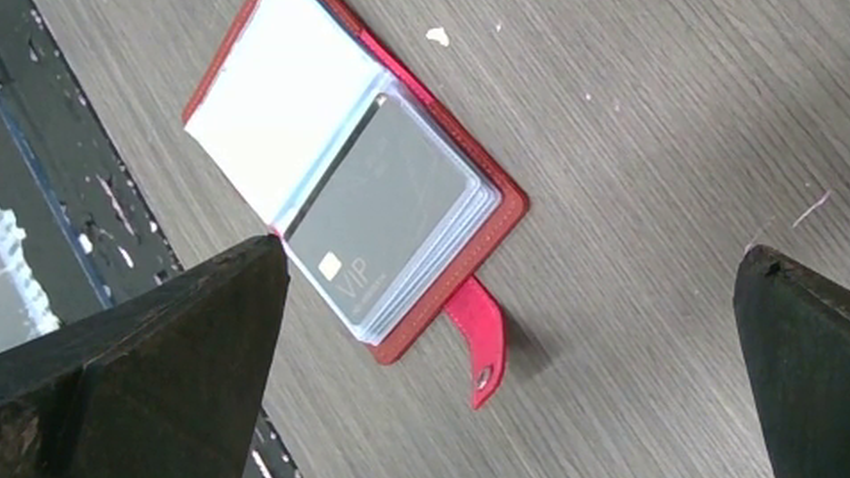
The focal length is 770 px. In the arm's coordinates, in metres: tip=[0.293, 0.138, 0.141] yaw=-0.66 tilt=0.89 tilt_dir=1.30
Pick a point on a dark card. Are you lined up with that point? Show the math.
Dark card: at (391, 213)
Going straight down, the gripper lands at: (673, 194)
Offset right in the image: about -0.111 m
Offset up in the image: about -0.012 m
Image right, in the arm's axes = (cos(yaw), sin(yaw)) = (cos(-0.66), sin(-0.66)) = (0.790, -0.613)
Image up, in the arm's axes = (-sin(yaw), cos(yaw)) = (0.613, 0.790)
Move = offset right * image right + offset up * image up = -0.111 * (0.790, -0.613) + (-0.012) * (0.613, 0.790) = (-0.095, 0.059) m
Goal = tip + move = (0.293, 0.138) + (-0.095, 0.059) = (0.198, 0.197) m
Length of the move = sqrt((-0.095)^2 + 0.059^2) = 0.112 m
Lined up (within 0.02 m)? 0.112 >= 0.02, so no
